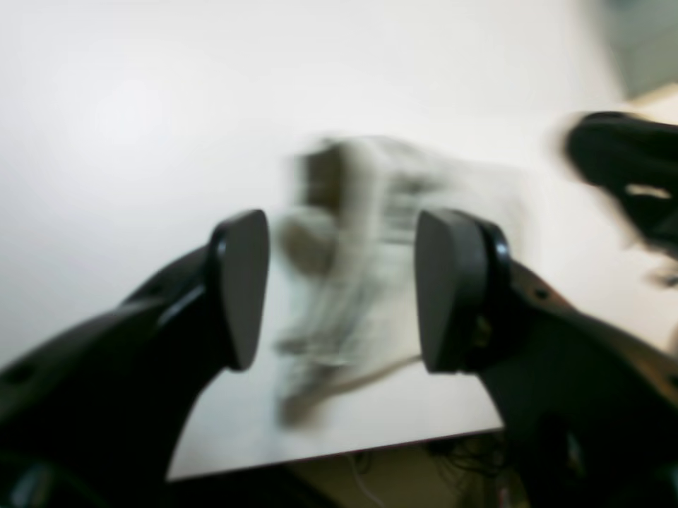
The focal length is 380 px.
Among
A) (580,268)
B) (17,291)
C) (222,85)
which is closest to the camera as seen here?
(17,291)

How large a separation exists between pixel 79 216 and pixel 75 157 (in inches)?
1.38

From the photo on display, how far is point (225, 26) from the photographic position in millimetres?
283

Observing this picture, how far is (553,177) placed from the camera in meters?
0.45

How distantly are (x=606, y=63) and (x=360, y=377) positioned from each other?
659 mm

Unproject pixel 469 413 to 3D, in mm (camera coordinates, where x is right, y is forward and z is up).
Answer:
(107, 310, -131)

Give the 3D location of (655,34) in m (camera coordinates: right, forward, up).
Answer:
(0.478, 0.564, 0.331)

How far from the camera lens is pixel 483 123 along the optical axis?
1.341 feet

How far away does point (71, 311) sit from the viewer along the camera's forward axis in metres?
0.20

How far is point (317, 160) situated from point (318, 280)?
94 mm

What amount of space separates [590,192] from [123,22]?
20.82 inches

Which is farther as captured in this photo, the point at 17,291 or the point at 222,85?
the point at 222,85

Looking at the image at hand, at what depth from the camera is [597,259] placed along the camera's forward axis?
0.46 metres

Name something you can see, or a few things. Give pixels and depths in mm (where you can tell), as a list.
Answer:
- counter (63,142): 219 mm
- blurred t-shirt (354,233)

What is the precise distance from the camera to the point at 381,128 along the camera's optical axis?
33.5 centimetres

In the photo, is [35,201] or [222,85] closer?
[35,201]

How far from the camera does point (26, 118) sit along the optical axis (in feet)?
0.70

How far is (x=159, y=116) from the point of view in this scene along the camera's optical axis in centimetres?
24.8
